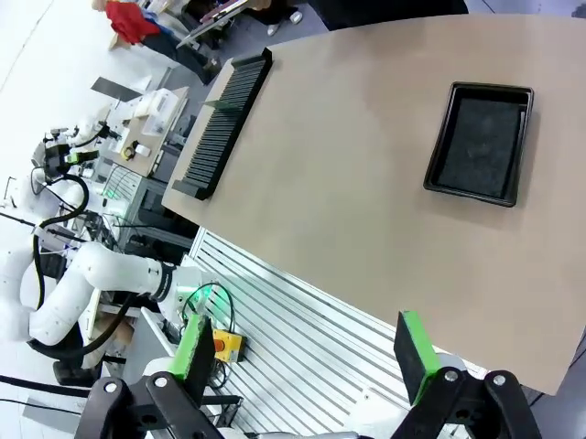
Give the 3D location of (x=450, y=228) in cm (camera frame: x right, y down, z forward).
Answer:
(22.2, 0.2, 43.1)

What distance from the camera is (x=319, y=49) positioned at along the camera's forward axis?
2.498 ft

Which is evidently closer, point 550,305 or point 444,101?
point 550,305

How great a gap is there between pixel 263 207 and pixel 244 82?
0.444 m

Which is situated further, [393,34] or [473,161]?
[393,34]

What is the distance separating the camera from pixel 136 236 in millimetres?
2075

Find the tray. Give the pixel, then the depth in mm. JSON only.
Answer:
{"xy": [481, 141], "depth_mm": 417}

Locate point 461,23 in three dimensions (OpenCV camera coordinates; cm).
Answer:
(32.4, -39.6, 49.4)

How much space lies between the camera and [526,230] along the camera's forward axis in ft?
1.164

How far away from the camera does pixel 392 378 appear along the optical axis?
1.847 ft

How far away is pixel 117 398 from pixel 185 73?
4.838 meters

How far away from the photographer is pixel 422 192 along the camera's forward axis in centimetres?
47.6

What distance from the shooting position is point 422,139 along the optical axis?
1.640ft

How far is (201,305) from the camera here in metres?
1.004

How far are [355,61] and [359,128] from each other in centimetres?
18.9

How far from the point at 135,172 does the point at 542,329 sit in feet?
7.190

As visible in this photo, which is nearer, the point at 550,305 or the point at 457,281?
the point at 550,305

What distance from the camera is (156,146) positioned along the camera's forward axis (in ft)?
6.038
